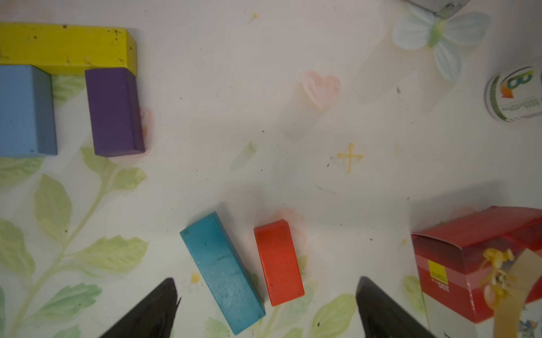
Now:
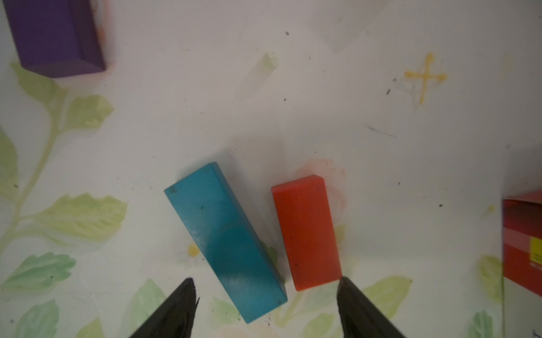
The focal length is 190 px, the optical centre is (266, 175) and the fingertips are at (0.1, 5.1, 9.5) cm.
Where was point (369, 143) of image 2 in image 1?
[319, 197]
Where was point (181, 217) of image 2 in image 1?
[190, 251]
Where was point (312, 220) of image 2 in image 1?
[281, 251]
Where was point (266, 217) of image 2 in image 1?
[249, 250]
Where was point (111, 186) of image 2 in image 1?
[138, 229]
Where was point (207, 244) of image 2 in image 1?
[207, 272]
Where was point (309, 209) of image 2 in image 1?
[279, 243]
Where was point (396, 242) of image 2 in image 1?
[343, 267]
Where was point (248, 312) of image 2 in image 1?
[236, 325]
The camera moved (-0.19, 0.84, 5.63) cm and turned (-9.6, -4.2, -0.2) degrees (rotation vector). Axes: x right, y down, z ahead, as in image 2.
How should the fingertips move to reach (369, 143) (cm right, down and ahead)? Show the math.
Same point in image 1: (319, 197)
Lens distortion: small
Corrected for the turn = (319, 197) rotated by (9.6, 4.2, 0.2) degrees = (334, 165)
Parallax in x = 334 - 369 = -35 px
Pixels from centre = 334 - 266 = 68 px
Depth = (focal length × move right - pixels from centre × move ahead) / parallax = (190 × (-0.19) - 68 × 5.63) / (-35) = (-36.1 - 382.84) / (-35) = -418.94 / (-35) = 12.0 cm
Right of the camera ≈ 6.6 cm
Down from the camera ≈ -1.9 cm
From the fingertips = (right, down, depth) - fingertips = (6.6, -1.9, 12.0) - (0.1, 5.1, 9.5) = (6.5, -7.0, 2.5) cm
If I closed now, would that point be between the fingertips? no
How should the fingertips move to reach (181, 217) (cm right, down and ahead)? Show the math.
Same point in image 1: (190, 251)
Lens distortion: small
Corrected for the turn = (190, 251) rotated by (9.6, 4.2, 0.2) degrees = (209, 214)
Parallax in x = 209 - 181 = 28 px
Pixels from centre = 209 - 266 = -57 px
Depth = (focal length × move right - pixels from centre × move ahead) / parallax = (190 × (-0.19) - (-57) × 5.63) / 28 = (-36.1 - (-320.91)) / 28 = 284.81 / 28 = 10.2 cm
Right of the camera ≈ -4.5 cm
Down from the camera ≈ 2.1 cm
From the fingertips = (right, down, depth) - fingertips = (-4.5, 2.1, 10.2) - (0.1, 5.1, 9.5) = (-4.6, -3.0, 0.7) cm
If I closed now, would that point be between the fingertips? no
